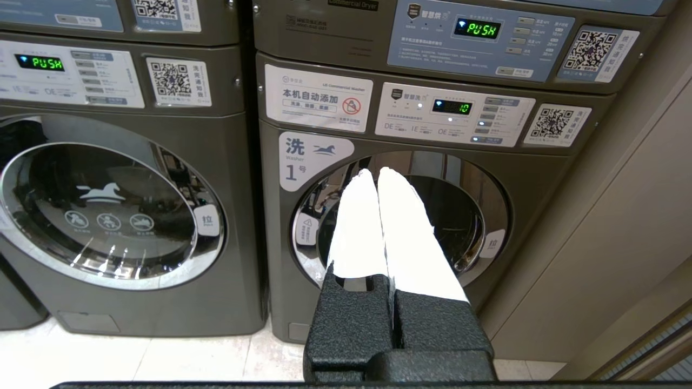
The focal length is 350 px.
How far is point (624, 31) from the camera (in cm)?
56.3
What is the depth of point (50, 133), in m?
0.681
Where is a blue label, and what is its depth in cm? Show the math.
Pixel: (440, 44)
Opposite edges: (392, 30), (559, 51)
Size in the image = √((559 - 392)² + (51 - 30)²) = 168 px
Actual size ≈ 28.0 cm
Distance from the camera = focal length × actual size / size in the image = 350 × 28.0 / 168 = 58.3 cm
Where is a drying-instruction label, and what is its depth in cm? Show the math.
Pixel: (313, 99)
Opposite edges: (266, 91), (368, 107)
Size in the image = √((368 - 266)² + (107 - 91)²) = 103 px
Actual size ≈ 18.8 cm
Distance from the camera = focal length × actual size / size in the image = 350 × 18.8 / 103 = 63.9 cm
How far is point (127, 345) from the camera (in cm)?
116.4
